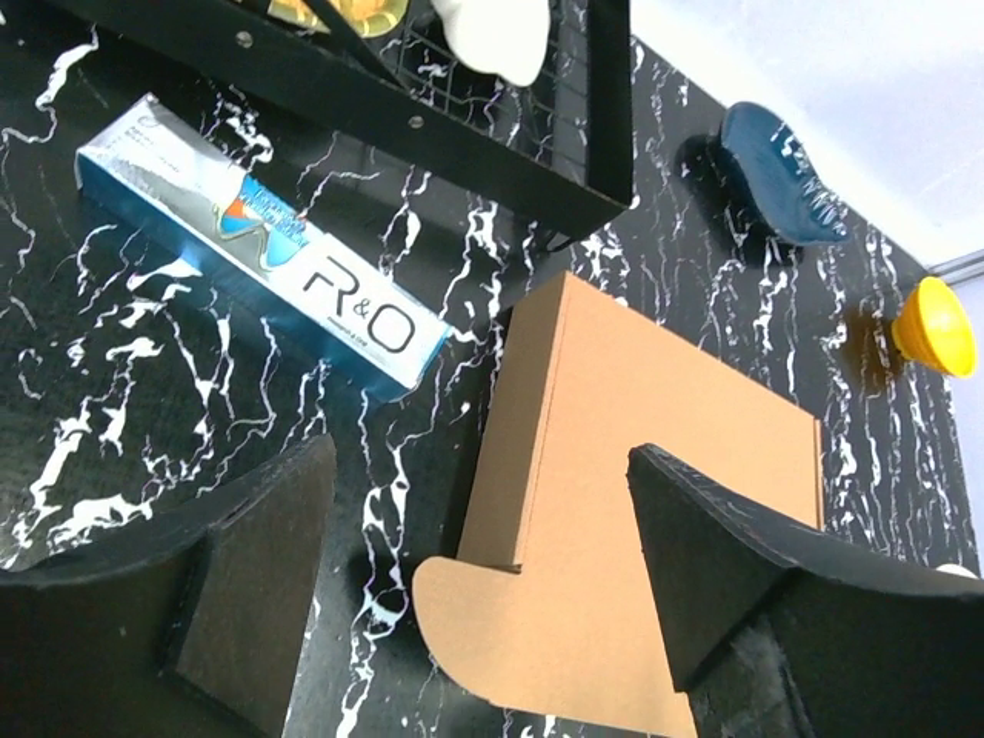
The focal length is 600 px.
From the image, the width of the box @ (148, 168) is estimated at 5.3 cm.
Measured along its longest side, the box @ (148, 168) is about 18.5 cm.
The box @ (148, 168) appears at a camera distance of 27.3 cm.
